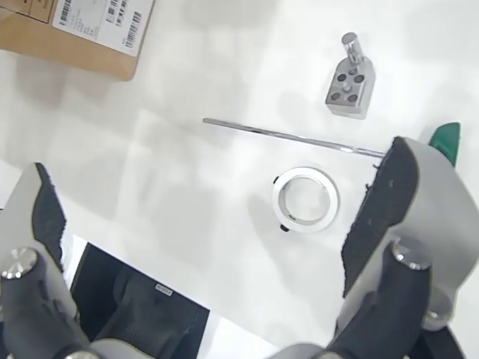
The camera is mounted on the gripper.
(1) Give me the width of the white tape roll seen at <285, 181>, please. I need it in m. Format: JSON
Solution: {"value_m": 0.051}
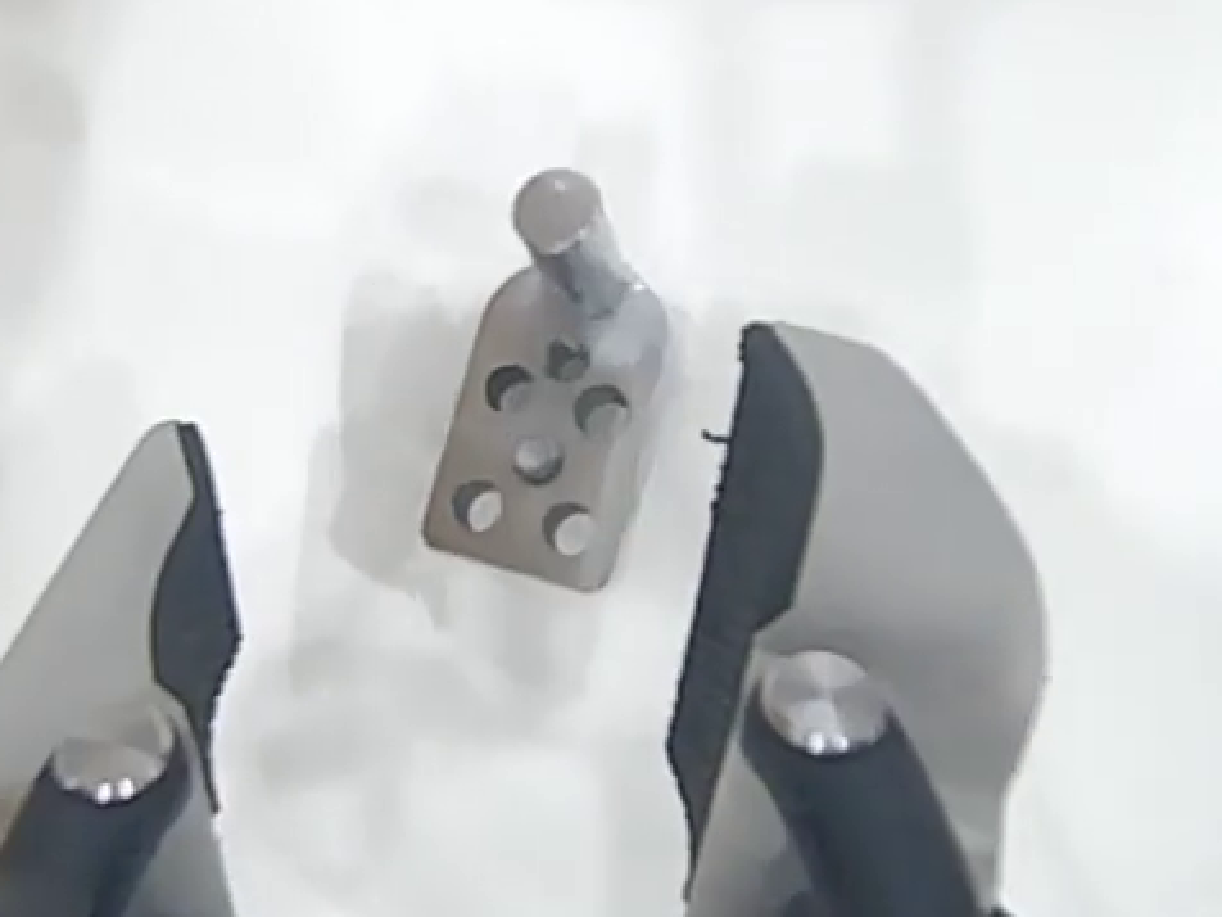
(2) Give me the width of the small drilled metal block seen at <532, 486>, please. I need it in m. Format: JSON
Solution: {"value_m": 0.024}
